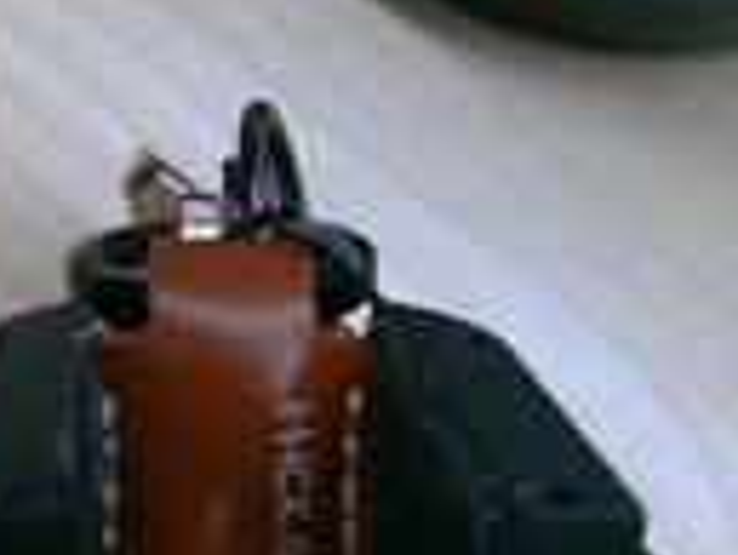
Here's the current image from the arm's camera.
### How far is point <489, 134> from me, looking through this camera?
approximately 22.6 centimetres

### How far from point <231, 414> is point <529, 420>?
approximately 2.1 centimetres

### does the camera sit more than 20 centimetres from point <529, 420>
nope

### Point <231, 414> vs point <2, 128>: is the first one farther from the camera?
nope

### Point <203, 391> vs point <717, 105>: is the first one farther from the camera?
nope

